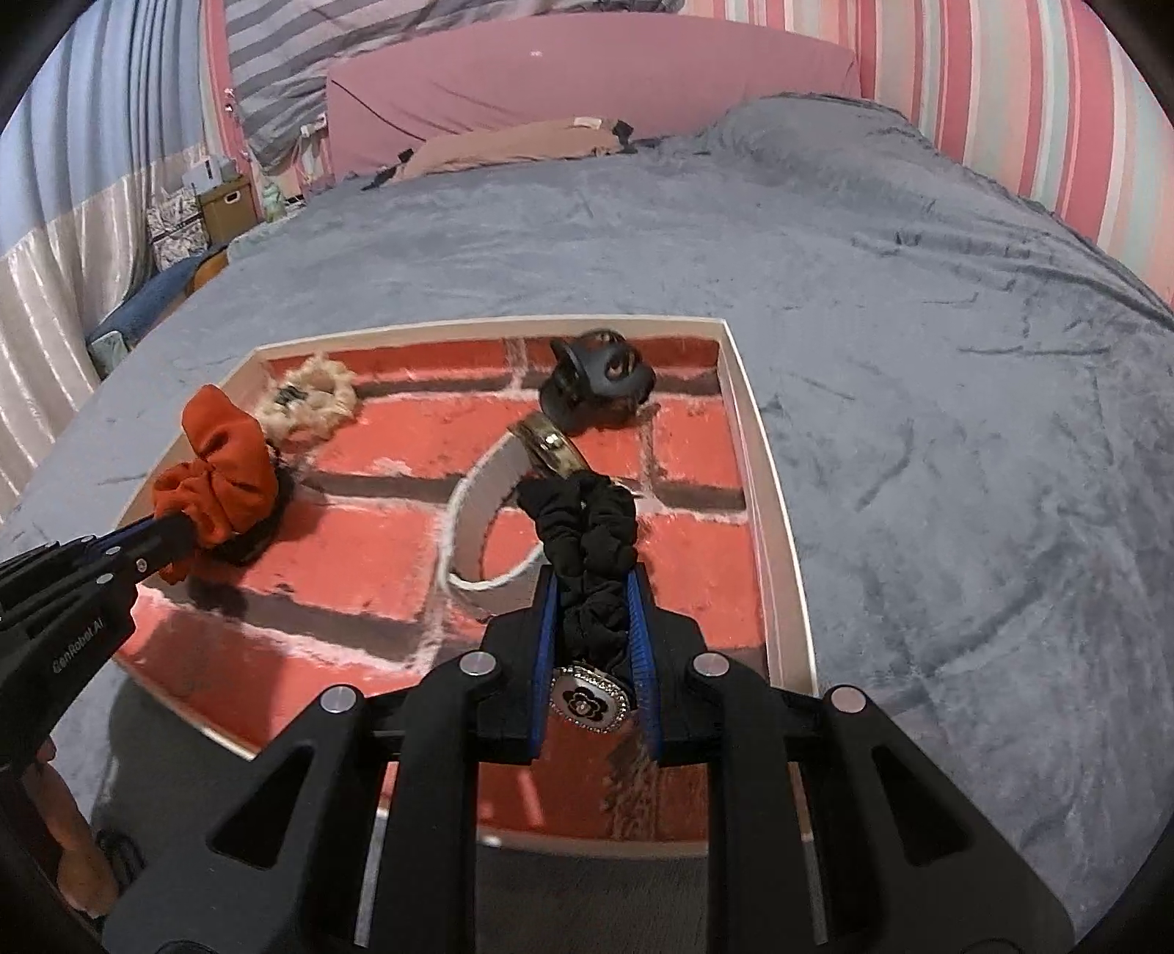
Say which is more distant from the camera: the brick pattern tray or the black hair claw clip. the black hair claw clip
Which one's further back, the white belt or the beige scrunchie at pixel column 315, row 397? the beige scrunchie
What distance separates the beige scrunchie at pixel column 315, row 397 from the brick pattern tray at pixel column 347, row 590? 129 millimetres
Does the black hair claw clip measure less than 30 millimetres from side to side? no
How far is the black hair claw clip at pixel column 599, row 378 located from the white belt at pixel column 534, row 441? 57 millimetres
